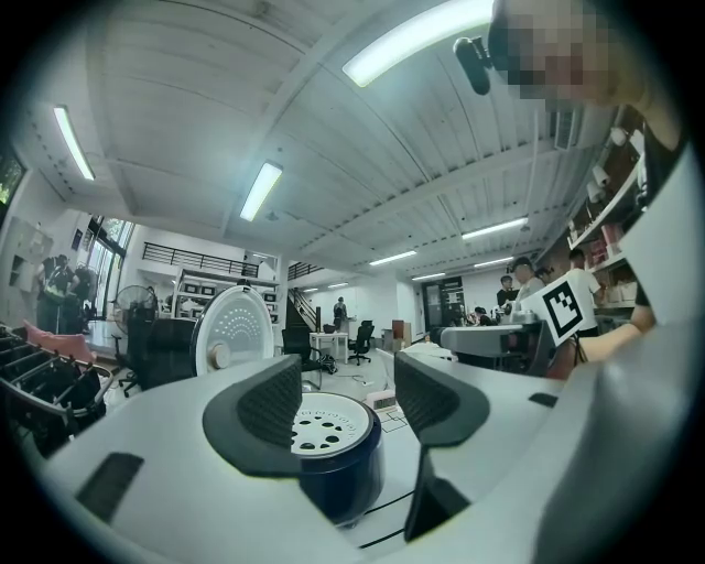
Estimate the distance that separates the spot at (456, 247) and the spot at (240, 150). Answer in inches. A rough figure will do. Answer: Around 189 in.
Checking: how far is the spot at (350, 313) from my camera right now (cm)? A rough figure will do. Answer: Around 550 cm.
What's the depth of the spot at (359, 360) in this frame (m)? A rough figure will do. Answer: Around 3.76 m.
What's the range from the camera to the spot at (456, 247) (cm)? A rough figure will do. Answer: Around 393 cm.
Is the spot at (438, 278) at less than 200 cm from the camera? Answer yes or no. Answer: No.
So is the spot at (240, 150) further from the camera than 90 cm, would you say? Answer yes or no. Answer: Yes.
